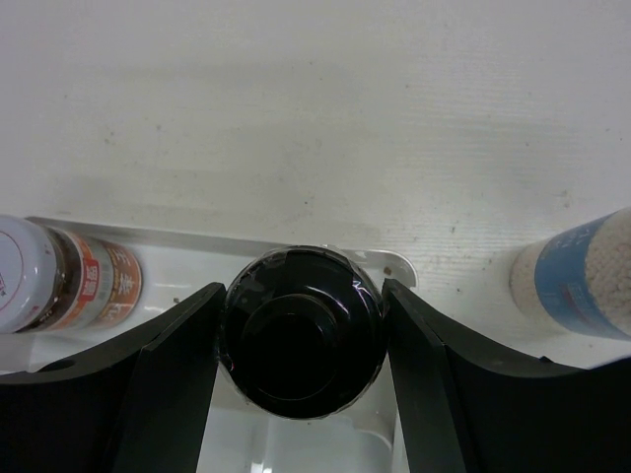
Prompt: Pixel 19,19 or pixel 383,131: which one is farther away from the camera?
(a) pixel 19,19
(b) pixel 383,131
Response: (a) pixel 19,19

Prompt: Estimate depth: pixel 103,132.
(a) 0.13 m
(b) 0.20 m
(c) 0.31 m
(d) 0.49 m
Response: (c) 0.31 m

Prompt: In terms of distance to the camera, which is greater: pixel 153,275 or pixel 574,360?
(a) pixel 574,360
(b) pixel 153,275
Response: (b) pixel 153,275

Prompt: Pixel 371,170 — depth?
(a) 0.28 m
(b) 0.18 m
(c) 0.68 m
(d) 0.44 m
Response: (a) 0.28 m

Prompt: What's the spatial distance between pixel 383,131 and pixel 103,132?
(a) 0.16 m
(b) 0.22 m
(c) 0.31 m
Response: (b) 0.22 m

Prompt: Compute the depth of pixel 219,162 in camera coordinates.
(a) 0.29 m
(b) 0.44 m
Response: (a) 0.29 m

